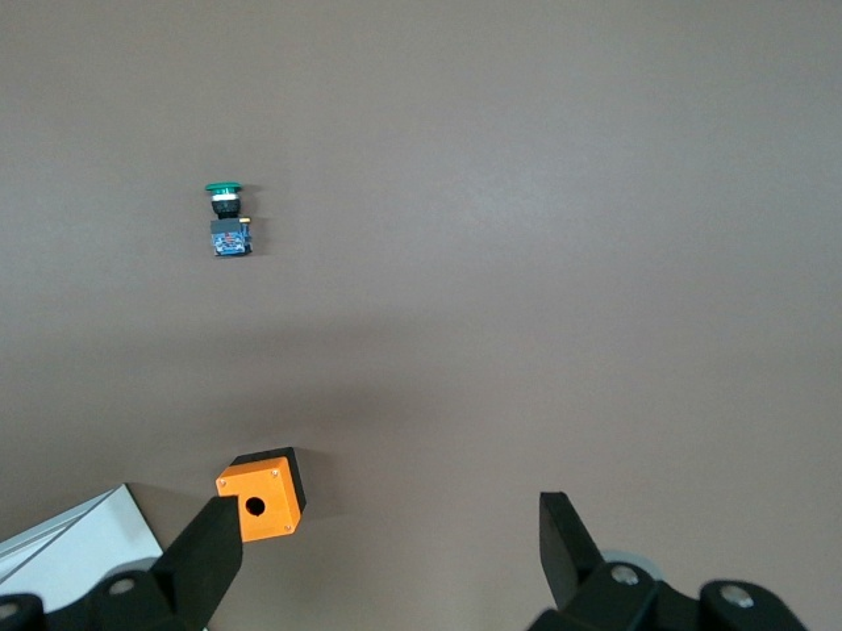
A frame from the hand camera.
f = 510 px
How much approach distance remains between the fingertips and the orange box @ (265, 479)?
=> Something like 14.8 in.
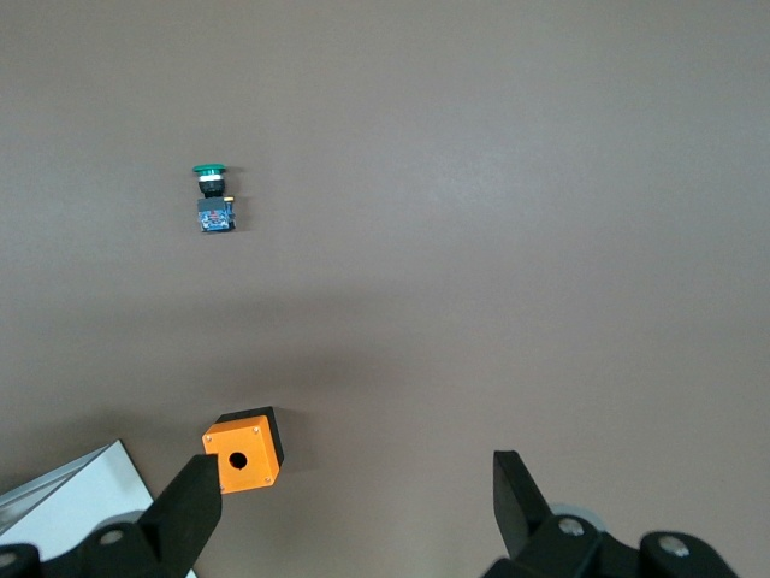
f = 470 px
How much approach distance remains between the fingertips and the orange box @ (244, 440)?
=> Something like 14.9 in.
